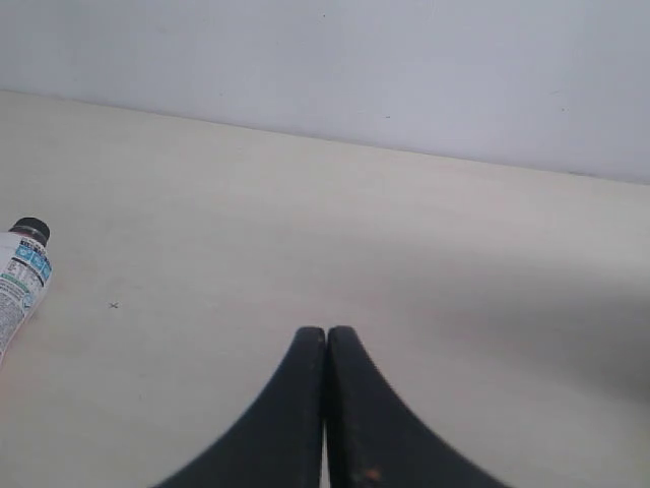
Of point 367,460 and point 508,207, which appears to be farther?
point 508,207

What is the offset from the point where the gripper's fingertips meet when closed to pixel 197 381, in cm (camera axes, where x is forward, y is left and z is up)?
(25.6, 9.6, -8.4)

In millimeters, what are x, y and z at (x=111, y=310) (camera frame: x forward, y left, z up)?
(434, 183, -74)

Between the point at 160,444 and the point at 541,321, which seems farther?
the point at 541,321

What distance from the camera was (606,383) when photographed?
387 mm

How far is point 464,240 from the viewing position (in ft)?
1.741

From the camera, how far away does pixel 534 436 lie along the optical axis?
0.348 m

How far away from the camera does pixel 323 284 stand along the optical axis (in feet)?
1.533

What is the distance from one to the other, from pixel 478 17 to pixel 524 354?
38.2 centimetres

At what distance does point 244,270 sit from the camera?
1.576ft

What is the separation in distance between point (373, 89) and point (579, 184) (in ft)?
0.939

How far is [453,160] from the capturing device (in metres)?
0.675

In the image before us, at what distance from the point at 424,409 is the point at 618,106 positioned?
1.474 ft

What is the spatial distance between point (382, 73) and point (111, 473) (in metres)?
0.524

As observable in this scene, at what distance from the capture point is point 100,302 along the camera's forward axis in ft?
1.448

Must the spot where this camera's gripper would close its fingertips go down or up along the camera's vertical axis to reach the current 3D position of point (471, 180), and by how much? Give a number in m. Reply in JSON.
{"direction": "up", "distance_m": 0.089}

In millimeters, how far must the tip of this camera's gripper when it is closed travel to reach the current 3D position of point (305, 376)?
30

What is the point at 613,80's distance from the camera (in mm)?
578

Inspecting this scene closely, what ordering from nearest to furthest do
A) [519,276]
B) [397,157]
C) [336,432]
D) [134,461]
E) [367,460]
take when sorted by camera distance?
1. [367,460]
2. [336,432]
3. [134,461]
4. [519,276]
5. [397,157]

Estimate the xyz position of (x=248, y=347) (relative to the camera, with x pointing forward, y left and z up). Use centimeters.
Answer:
(40.4, 6.1, -9.9)

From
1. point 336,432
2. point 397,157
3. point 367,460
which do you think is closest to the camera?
point 367,460

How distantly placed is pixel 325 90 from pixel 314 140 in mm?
71

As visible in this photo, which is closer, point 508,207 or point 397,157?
point 508,207

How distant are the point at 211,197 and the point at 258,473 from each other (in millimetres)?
541

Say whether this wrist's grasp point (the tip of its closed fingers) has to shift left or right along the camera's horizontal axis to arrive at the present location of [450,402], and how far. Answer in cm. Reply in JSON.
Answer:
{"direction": "right", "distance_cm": 9.1}

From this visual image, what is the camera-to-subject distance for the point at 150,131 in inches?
28.33

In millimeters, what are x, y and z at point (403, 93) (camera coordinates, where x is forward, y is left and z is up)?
(655, -104, 171)
